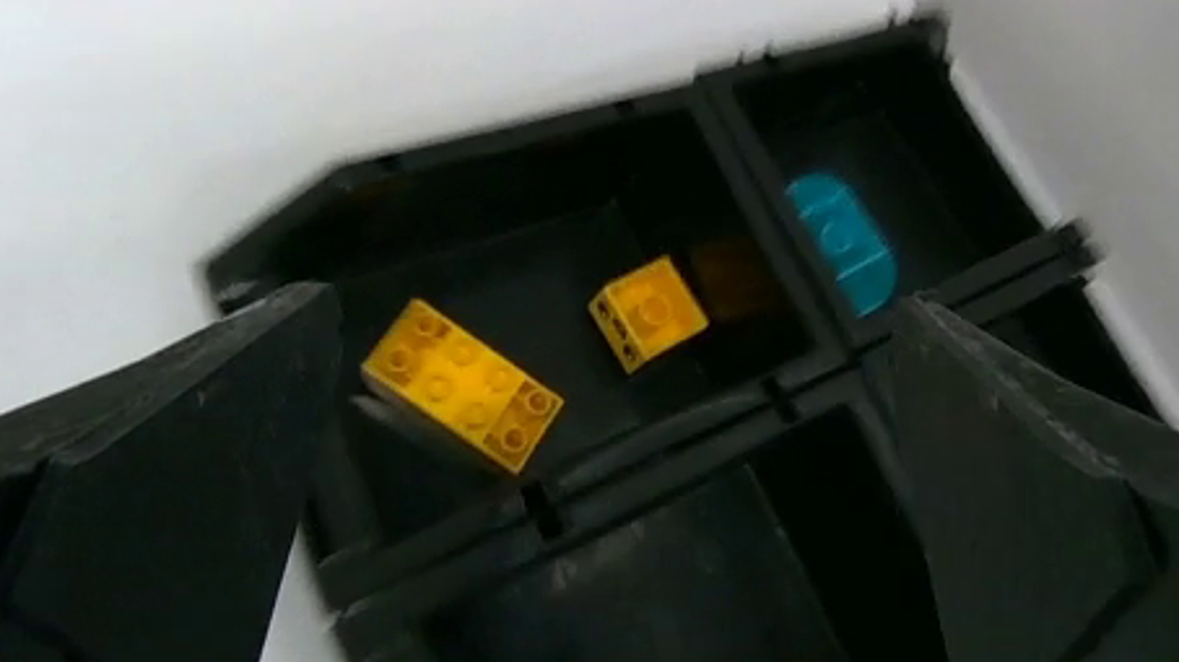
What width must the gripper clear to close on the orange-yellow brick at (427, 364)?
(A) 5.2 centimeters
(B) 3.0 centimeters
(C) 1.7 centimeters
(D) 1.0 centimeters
(B) 3.0 centimeters
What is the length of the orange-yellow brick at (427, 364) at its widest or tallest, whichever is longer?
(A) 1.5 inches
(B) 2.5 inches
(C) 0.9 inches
(B) 2.5 inches
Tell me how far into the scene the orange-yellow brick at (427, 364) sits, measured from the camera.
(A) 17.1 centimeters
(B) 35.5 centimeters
(B) 35.5 centimeters
